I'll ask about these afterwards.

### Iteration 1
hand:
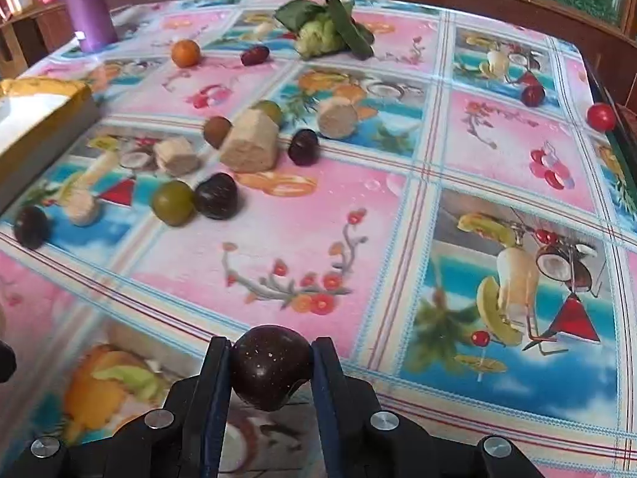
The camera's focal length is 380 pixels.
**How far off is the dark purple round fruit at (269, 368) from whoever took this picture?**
10.7 cm


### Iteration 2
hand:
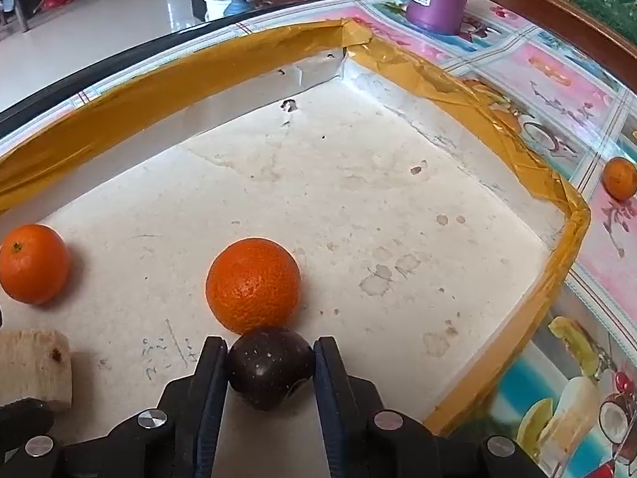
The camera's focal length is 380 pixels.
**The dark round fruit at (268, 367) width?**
2.7 cm

